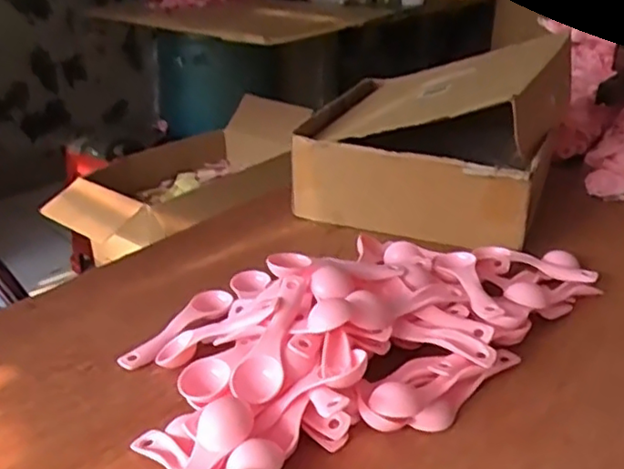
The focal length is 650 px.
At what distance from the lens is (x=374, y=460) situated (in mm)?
421

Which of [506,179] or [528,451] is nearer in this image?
[528,451]

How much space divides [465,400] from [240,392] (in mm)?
161

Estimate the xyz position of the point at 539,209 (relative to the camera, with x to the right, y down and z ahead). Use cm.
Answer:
(26.9, -3.0, 77.2)

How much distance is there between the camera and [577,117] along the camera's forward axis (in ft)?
2.988

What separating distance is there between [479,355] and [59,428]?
0.300 m

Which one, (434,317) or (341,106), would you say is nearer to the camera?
(434,317)

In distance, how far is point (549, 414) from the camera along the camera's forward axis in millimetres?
452

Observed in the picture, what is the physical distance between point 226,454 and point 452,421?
0.516 feet

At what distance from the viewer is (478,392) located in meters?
0.473

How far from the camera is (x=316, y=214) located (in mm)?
774

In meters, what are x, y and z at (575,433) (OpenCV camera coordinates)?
(0.176, 0.133, 0.437)

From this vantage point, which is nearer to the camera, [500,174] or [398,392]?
[398,392]

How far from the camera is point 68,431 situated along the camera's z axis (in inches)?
17.65

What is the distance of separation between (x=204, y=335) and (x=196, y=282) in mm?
154

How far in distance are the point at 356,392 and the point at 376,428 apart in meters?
0.028

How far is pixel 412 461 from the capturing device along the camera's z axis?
0.422 m

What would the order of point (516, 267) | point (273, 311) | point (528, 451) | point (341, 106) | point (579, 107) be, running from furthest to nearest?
point (579, 107) → point (341, 106) → point (516, 267) → point (273, 311) → point (528, 451)

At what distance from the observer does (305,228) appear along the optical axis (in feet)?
2.453

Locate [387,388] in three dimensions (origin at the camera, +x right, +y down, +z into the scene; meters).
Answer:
(0.050, 0.101, 0.429)

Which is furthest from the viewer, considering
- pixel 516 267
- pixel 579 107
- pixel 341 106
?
pixel 579 107

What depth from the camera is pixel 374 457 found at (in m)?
0.423

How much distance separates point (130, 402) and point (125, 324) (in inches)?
4.62
